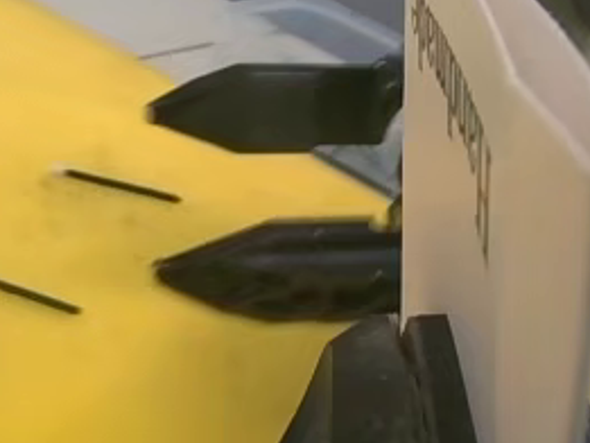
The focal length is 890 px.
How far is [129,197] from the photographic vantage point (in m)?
0.351

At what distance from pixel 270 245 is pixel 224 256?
0.62 inches

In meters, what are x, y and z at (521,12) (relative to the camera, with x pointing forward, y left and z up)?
(0.068, -0.017, 0.016)

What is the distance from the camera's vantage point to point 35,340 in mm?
263

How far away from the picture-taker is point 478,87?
0.070m

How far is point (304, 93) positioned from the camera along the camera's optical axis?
0.257 meters

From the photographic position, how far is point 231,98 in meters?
0.265

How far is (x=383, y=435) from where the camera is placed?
6.7 cm

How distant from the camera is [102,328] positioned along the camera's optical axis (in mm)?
276

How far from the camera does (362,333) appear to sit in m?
0.084

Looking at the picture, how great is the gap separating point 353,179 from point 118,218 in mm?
142

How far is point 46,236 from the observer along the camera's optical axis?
1.015ft

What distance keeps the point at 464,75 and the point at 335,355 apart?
0.088 ft

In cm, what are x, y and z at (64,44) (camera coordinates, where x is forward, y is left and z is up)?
(46.3, 11.5, 8.9)

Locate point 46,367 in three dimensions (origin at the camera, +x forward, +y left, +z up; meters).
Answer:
(0.255, 0.070, -0.042)
